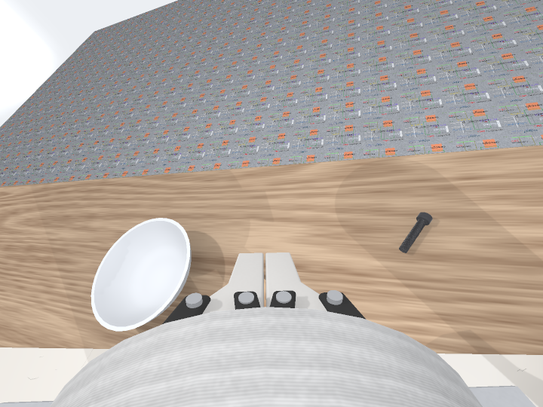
Is the surface at column 270, row 229 within 2 cm of the gripper's line of approach? (yes/no)
=> no
For a student exercise: find the displacement, in the gripper frame, from the fingertips to the bowl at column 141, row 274.
=> 11.7 cm to the left, 8.5 cm down and 11.7 cm forward
How far is the bolt in front of your fingers, counting only the gripper's forward direction?
=> 7.1 cm
Distance between end-effector fingertips and the surface at column 290, row 231?
=> 11.7 cm
How far in the gripper's pointing direction does the surface at column 357, row 236 lie beyond the fingertips?
=> 8.7 cm
Is the bolt to the gripper's left or to its right?
=> right
Along the direction of approach, how far does the surface at column 270, row 229 lie ahead of the tips?
=> 11.6 cm
